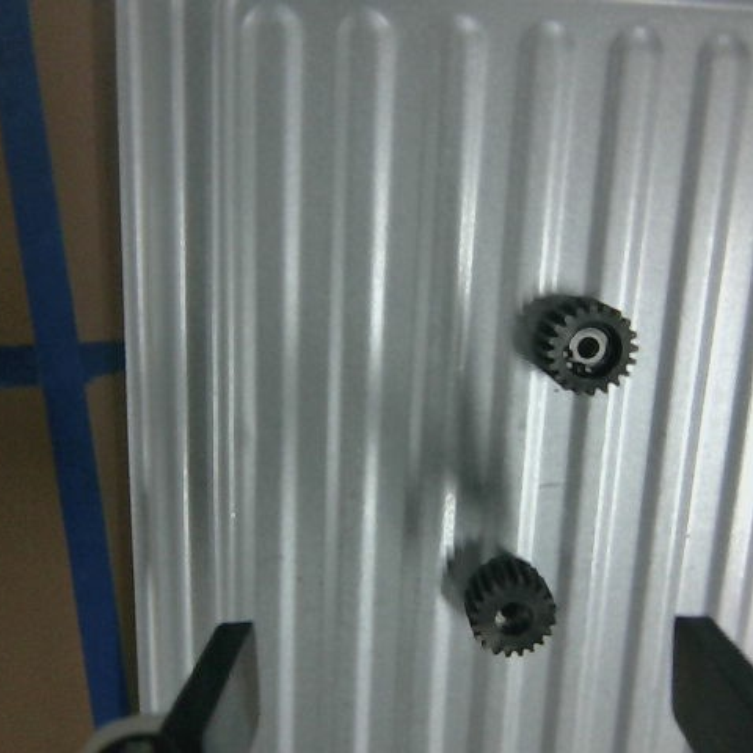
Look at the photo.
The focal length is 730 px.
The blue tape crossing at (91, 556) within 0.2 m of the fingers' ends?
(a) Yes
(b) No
(a) Yes
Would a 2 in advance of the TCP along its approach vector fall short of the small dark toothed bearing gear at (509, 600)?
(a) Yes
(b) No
(b) No
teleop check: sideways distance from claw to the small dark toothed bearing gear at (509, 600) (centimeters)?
1.4 cm right
